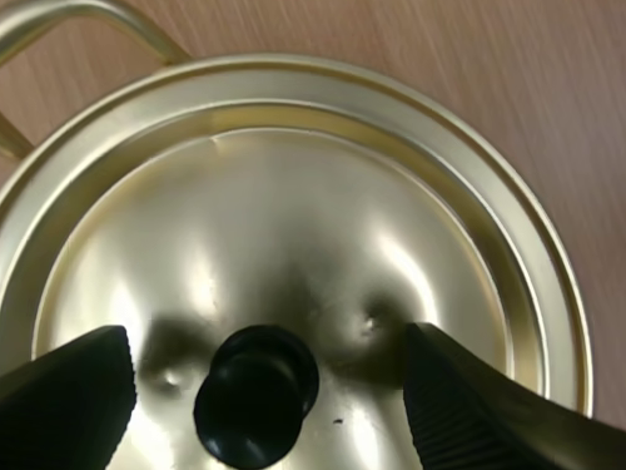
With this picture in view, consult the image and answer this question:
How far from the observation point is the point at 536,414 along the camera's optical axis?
0.258 feet

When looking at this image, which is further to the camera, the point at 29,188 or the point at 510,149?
the point at 510,149

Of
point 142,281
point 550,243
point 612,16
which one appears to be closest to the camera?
point 550,243

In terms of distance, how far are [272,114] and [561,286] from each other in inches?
3.47

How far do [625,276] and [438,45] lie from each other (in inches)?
4.70

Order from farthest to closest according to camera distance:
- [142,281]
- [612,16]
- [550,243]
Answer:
[612,16] → [142,281] → [550,243]

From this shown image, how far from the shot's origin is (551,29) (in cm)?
19.1

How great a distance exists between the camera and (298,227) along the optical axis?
14.1 centimetres

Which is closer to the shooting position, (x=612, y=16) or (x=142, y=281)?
(x=142, y=281)

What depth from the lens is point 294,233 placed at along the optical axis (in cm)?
14.2

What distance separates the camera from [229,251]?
142 millimetres

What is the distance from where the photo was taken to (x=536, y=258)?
0.12 meters

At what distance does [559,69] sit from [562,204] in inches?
2.15

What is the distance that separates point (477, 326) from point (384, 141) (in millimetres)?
58

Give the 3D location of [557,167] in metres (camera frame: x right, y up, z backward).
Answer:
(0.099, 0.027, -0.193)

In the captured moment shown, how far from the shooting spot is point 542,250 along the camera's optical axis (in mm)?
123

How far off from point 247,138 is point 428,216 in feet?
0.18

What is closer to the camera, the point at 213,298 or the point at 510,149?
the point at 213,298

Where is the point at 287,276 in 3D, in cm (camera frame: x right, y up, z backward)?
(-0.7, -1.2, -14.2)

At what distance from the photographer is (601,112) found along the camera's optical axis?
19.1 centimetres

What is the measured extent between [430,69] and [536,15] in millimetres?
48

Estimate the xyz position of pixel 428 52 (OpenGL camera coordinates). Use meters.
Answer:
(0.047, 0.075, -0.195)

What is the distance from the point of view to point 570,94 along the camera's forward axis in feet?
0.63
